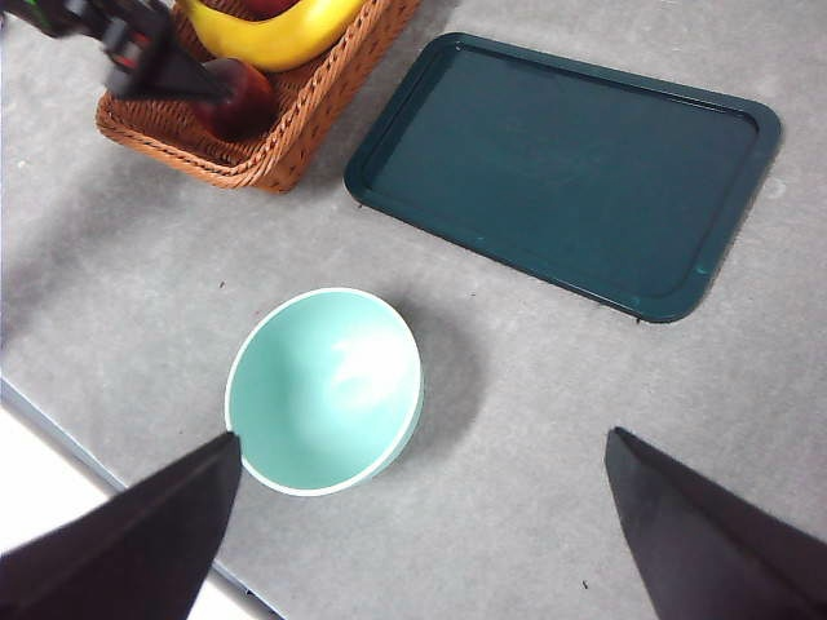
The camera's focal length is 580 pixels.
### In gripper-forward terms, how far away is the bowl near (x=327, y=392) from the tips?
9.4 inches.

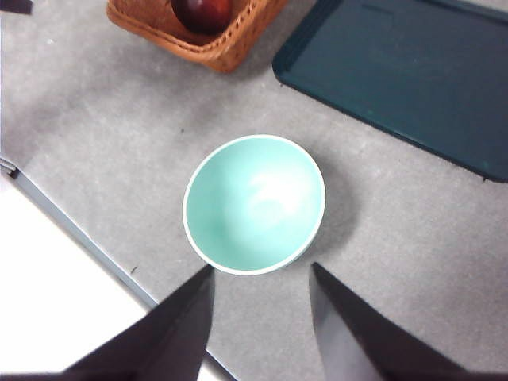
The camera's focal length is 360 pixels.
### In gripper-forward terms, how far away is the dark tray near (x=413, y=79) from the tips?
10.2 inches.

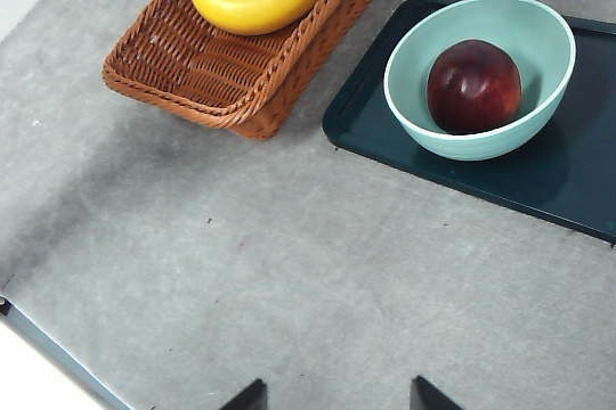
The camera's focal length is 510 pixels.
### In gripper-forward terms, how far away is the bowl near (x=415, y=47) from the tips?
11.8 inches.

